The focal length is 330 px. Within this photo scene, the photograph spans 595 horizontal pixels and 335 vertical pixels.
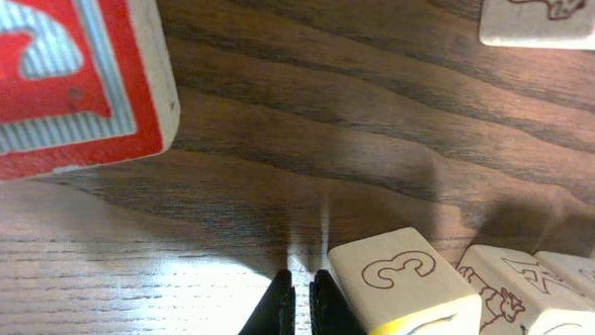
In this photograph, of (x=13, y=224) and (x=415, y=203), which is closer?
(x=13, y=224)

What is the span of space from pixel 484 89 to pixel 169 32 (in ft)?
0.267

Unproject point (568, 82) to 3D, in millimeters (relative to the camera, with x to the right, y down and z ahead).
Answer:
(80, -25, 96)

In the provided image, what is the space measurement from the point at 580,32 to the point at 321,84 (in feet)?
0.167

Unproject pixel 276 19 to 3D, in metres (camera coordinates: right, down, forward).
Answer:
(-0.005, -0.032, 0.073)

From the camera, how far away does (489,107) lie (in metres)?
0.093

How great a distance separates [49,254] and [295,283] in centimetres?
6.6

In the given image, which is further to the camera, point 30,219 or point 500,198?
point 500,198

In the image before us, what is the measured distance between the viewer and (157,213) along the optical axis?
3.26 inches

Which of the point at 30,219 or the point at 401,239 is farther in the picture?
the point at 401,239

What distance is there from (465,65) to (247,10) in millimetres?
58

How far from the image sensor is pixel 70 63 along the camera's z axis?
0.041 meters

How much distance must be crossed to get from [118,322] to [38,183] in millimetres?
45

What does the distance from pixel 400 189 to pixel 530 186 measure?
1.92 inches

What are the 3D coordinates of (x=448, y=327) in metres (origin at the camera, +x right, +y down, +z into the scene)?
(0.037, 0.039, 0.078)

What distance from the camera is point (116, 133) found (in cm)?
4.5

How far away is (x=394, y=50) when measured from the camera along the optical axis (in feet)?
0.265

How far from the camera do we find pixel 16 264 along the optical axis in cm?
8.0

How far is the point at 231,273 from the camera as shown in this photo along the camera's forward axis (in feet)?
0.310

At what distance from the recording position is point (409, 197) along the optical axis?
9.8 centimetres

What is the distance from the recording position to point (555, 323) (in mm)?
87
